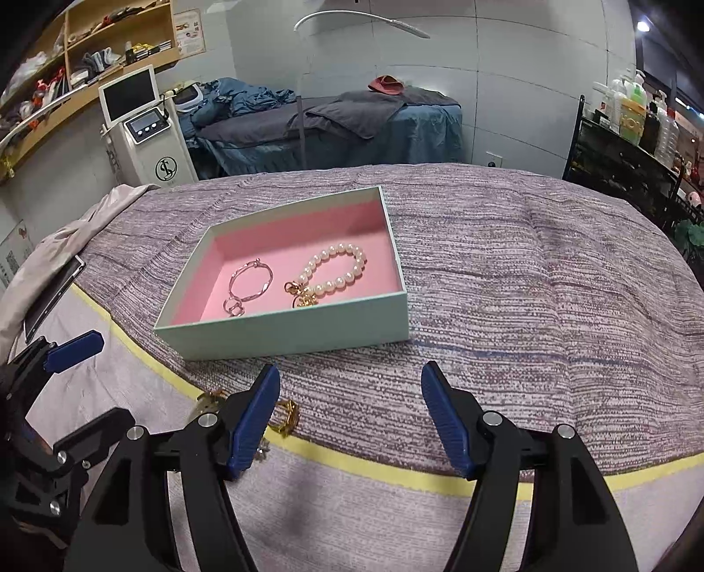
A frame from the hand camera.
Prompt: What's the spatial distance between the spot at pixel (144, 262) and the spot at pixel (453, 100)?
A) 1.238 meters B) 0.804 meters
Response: A

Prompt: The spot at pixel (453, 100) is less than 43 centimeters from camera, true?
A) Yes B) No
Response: B

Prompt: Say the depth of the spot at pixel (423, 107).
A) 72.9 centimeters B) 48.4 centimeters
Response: A

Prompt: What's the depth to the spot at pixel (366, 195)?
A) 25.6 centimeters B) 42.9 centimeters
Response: A

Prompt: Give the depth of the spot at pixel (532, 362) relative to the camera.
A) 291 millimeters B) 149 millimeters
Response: B

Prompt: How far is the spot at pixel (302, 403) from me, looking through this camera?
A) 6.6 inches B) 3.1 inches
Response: A

